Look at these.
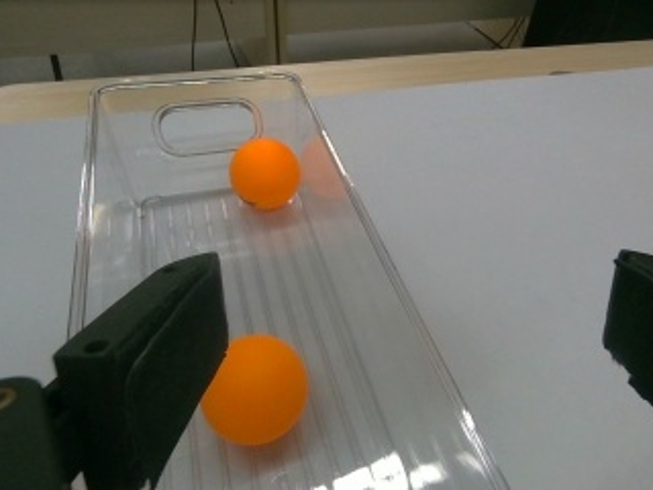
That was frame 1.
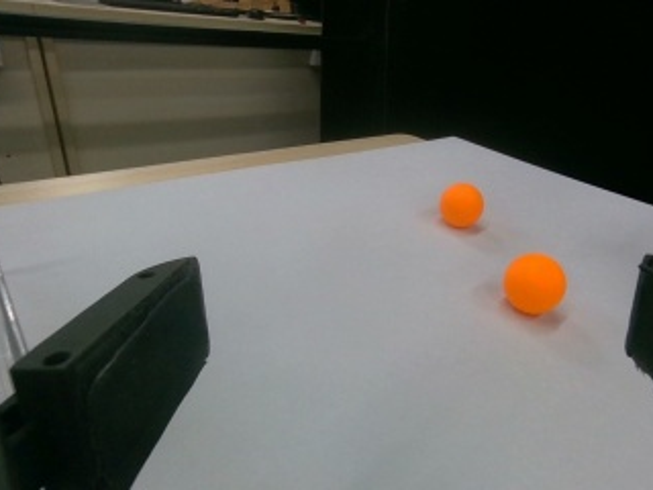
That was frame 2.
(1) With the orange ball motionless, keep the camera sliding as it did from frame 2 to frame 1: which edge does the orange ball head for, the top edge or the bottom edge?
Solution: The top edge
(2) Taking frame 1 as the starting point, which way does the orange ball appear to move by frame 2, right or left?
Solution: Right
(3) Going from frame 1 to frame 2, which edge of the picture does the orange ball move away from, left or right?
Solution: Left
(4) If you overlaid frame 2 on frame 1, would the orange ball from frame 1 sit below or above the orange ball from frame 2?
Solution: Above
